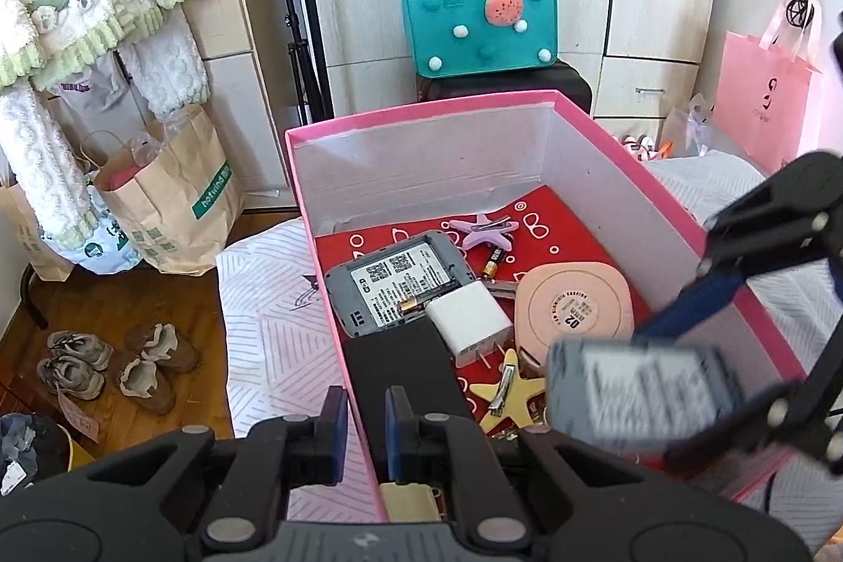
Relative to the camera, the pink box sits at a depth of 0.325 metres.
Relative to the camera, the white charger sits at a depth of 0.278 metres.
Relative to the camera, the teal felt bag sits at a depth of 0.706 metres.
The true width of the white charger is 0.041 metres.
